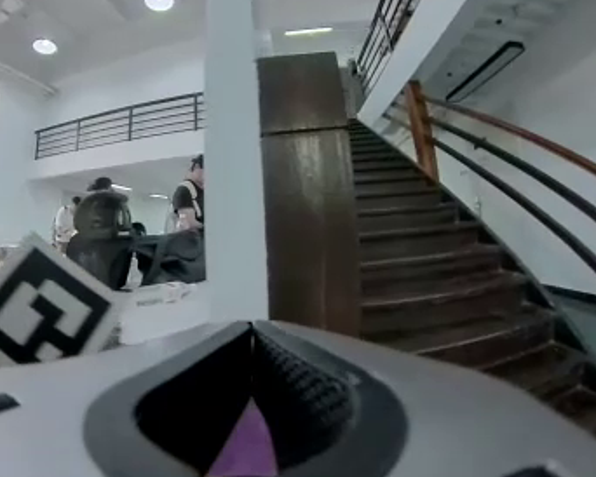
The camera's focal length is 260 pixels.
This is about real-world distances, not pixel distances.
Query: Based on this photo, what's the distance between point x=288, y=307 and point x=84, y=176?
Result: Approx. 5.94 m.
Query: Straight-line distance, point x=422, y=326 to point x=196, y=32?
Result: Approx. 5.96 m.
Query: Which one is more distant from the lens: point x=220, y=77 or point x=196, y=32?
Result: Point x=196, y=32.
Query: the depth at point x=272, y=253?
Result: Approx. 0.41 m.
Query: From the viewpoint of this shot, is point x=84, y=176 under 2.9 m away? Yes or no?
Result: No.
